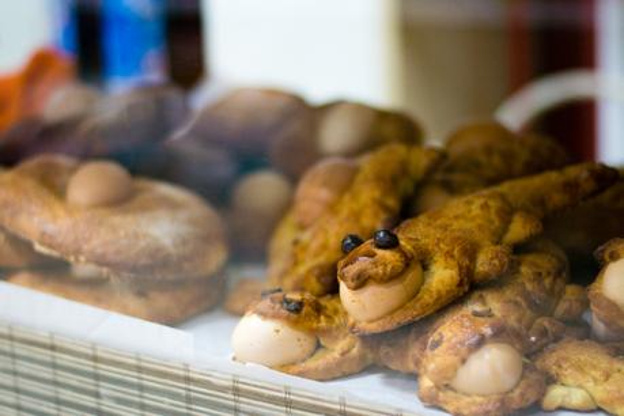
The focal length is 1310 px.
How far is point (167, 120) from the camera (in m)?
1.018
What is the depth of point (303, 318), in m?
0.730
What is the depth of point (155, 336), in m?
0.758
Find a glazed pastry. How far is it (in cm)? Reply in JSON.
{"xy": [456, 248], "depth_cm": 71.7}
